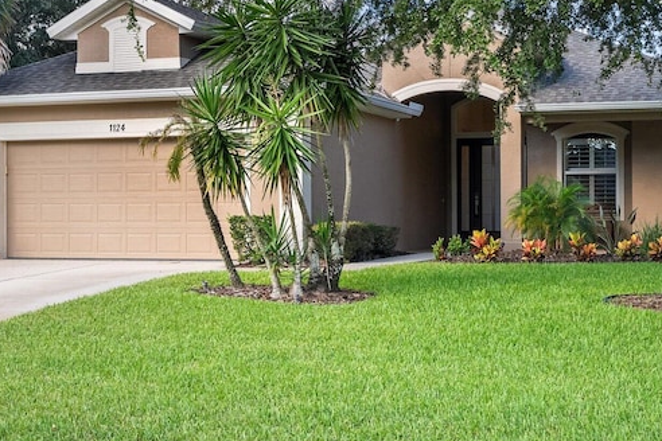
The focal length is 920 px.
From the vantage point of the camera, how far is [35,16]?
3030 centimetres

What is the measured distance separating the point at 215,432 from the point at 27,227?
1293 centimetres

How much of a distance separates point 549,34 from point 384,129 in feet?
28.5

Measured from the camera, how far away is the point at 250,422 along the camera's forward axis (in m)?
6.25

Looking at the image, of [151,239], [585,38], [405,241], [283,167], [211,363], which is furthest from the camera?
[405,241]

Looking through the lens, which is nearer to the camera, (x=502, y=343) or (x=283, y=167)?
(x=502, y=343)

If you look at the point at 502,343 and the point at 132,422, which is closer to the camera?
the point at 132,422

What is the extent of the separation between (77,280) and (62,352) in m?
5.51

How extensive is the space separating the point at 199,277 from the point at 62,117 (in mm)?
5800

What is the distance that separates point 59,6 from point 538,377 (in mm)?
26490

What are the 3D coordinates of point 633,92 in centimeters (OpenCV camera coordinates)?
(588, -250, 1777)

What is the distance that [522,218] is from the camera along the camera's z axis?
16.8 m

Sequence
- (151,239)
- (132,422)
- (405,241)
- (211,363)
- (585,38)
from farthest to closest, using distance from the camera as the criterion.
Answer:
(405,241) → (151,239) → (585,38) → (211,363) → (132,422)

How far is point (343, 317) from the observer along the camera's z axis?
9.83 meters

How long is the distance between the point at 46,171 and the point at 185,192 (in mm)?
2893

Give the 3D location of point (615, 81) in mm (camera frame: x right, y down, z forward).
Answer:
(5772, -2824, 18521)

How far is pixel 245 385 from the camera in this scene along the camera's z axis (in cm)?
722

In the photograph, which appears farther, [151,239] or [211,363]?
[151,239]

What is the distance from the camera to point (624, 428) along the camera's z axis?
19.1 ft

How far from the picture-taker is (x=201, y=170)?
1151 centimetres

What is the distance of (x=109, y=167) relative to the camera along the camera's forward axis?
17.4m

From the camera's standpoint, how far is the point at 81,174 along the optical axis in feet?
57.6

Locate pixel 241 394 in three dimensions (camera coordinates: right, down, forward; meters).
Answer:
(-0.67, 1.30, 6.94)
